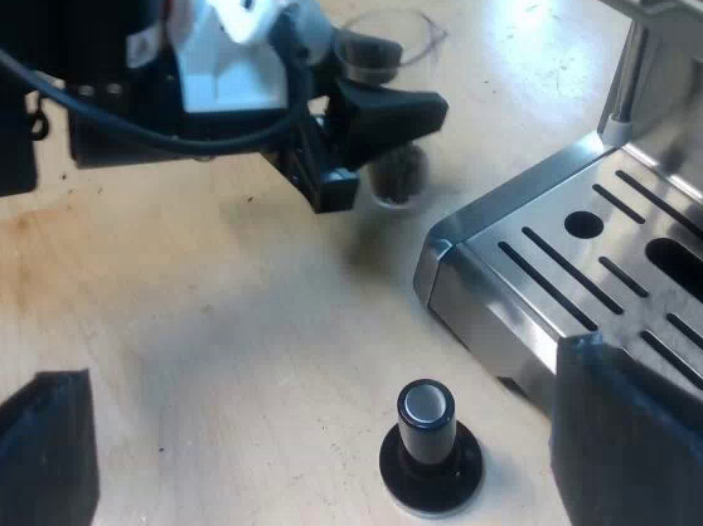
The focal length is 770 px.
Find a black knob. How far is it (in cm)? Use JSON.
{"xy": [430, 462], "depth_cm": 35.4}
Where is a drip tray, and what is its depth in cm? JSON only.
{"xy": [597, 254], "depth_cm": 38.4}
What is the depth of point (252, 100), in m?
0.36
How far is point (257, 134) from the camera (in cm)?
36.3
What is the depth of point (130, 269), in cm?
50.2
